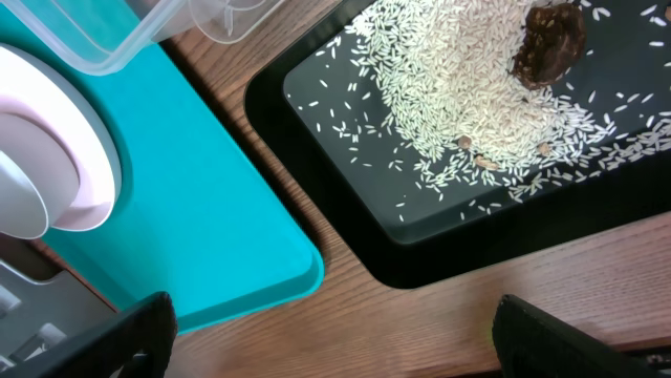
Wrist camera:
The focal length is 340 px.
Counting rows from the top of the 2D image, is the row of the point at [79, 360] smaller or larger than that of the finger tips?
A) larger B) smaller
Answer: A
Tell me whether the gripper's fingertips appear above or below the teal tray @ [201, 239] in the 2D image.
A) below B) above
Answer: A
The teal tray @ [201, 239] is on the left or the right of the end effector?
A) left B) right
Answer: A
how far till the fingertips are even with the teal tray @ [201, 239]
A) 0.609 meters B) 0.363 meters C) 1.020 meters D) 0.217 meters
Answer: D
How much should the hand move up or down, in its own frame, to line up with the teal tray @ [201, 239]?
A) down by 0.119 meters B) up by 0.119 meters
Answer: A
